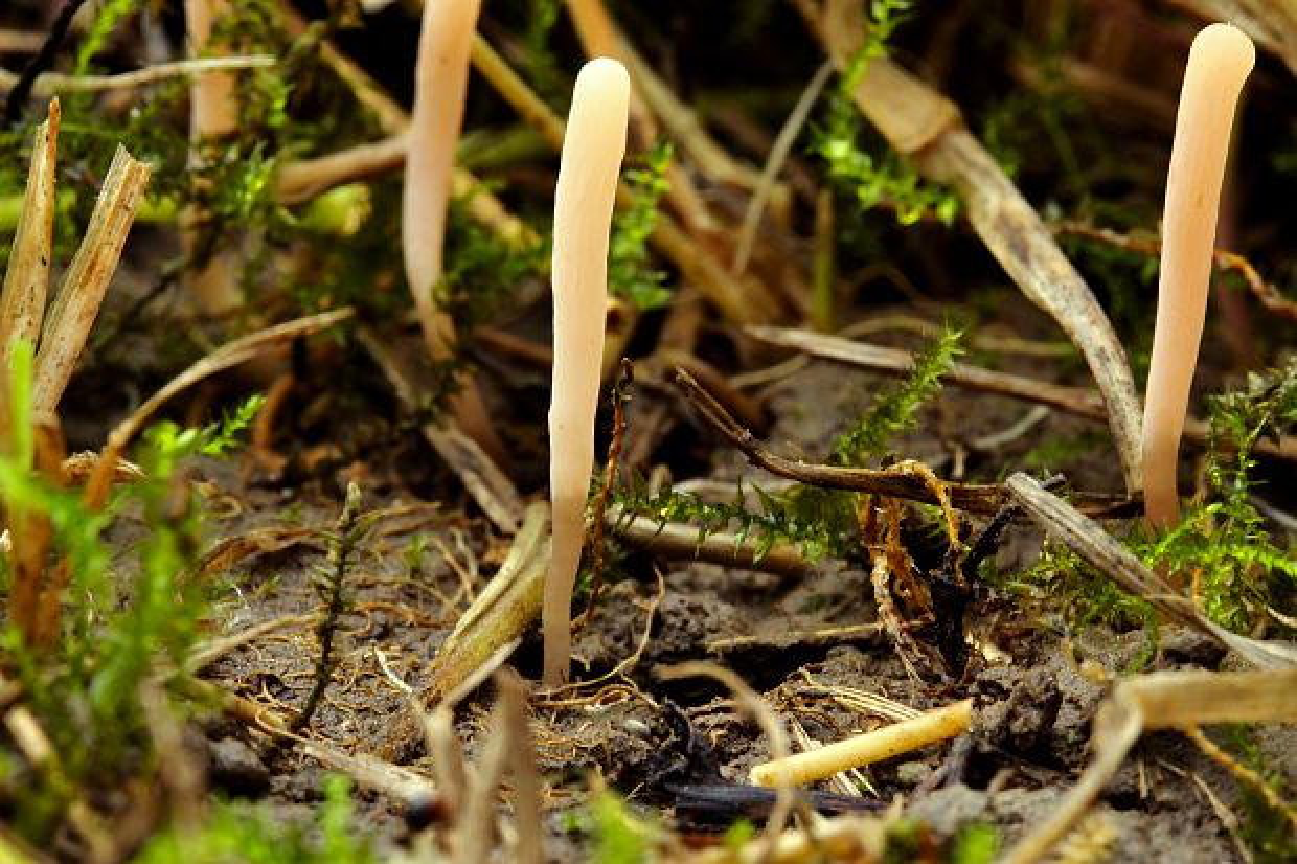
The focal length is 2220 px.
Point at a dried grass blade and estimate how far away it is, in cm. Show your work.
Pixel: (191, 379)
Edges: (86, 482), (348, 306)
Span in pixels = sqrt((348 - 86)**2 + (482 - 306)**2) = 316 px
True span ~ 2.0 cm
Distance from the camera = focal length * true span / span in pixels = 2220 * 2.0 / 316 = 14.1 cm
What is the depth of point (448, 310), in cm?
15.4
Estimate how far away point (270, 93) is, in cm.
15.2
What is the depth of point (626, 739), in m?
0.121
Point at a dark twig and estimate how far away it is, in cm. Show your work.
Pixel: (871, 478)
Edges: (678, 385), (1130, 511)
Span in pixels = sqrt((1130 - 678)**2 + (511 - 385)**2) = 469 px
True span ~ 2.7 cm
Distance from the camera = focal length * true span / span in pixels = 2220 * 2.7 / 469 = 12.8 cm
